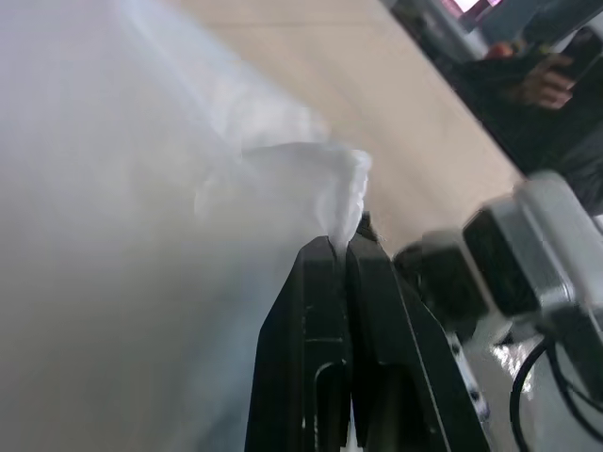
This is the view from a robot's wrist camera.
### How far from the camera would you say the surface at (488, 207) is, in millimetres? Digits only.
143

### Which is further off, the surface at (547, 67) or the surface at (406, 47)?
surface at (547, 67)

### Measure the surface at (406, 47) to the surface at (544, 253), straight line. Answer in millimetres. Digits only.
530

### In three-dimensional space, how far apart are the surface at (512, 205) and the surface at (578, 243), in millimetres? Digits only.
28

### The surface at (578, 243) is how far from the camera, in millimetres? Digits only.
122

